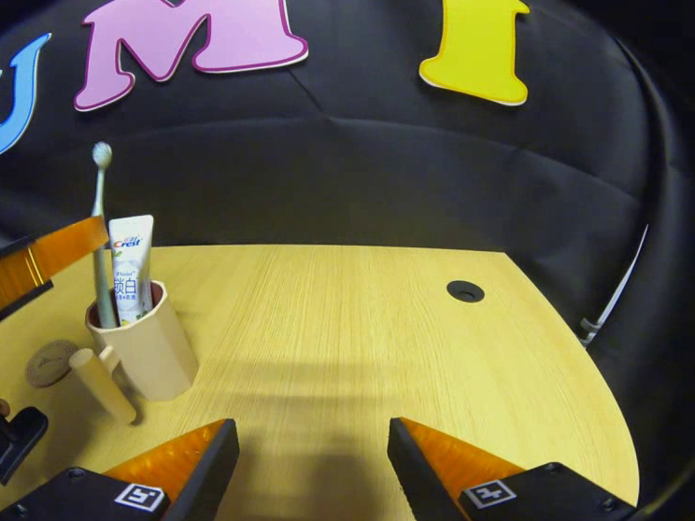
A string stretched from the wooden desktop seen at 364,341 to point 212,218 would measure 13.7 inches.
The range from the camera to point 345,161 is 16.4 inches.
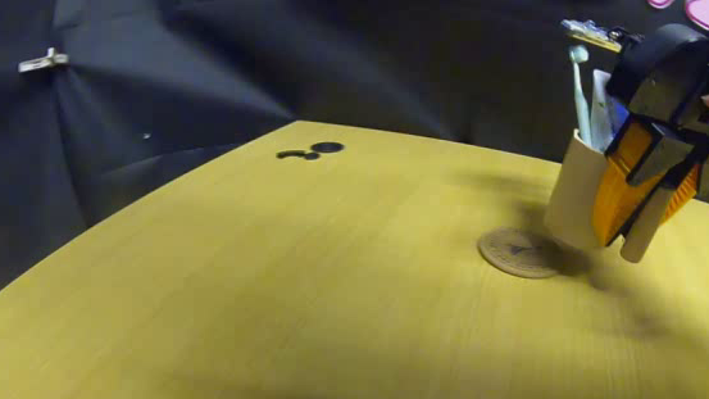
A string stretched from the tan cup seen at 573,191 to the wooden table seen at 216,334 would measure 11.9 inches.
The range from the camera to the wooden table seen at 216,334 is 10.6 inches.
